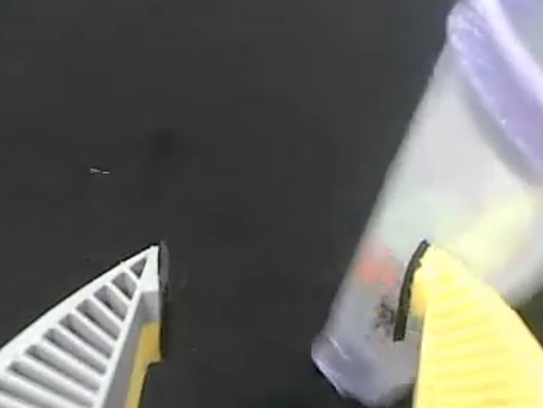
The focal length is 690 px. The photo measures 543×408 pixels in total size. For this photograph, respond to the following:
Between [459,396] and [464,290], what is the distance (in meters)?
0.026

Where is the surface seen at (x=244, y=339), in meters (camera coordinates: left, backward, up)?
(0.009, -0.239, -0.046)

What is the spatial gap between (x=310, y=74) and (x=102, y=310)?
24.9 centimetres

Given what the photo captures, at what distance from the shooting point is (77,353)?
0.335 feet

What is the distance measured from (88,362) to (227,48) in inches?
10.31

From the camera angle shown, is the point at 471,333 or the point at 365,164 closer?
the point at 471,333

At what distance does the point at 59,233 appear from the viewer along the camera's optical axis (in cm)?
25.2

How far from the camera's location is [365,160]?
1.010ft

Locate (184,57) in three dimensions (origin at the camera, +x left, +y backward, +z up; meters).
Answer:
(0.042, -0.332, 0.071)

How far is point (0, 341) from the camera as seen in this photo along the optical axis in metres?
0.222

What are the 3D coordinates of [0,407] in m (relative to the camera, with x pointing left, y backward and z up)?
(0.035, -0.092, -0.026)

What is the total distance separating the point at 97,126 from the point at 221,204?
6.5cm

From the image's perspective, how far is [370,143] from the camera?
316 millimetres

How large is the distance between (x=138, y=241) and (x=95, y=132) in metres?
0.060

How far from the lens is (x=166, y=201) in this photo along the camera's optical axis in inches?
10.69

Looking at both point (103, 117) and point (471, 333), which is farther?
point (103, 117)

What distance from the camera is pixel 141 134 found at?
293mm

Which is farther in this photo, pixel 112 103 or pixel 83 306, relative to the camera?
pixel 112 103

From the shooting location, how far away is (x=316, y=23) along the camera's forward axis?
0.370m

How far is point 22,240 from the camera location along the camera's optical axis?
24.7 cm

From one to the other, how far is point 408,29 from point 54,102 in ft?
0.646
